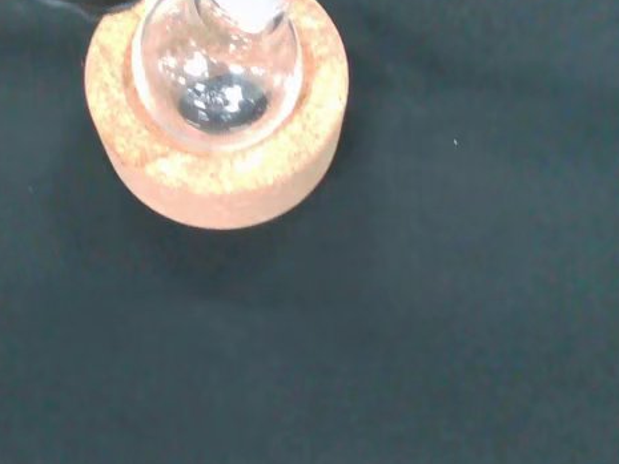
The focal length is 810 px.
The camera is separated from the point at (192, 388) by 24 centimetres.
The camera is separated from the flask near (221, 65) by 23 centimetres.
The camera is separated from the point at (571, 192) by 27 centimetres.
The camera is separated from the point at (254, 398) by 24 centimetres.
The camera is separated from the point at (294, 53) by 24 centimetres.
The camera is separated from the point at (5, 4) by 28 centimetres.
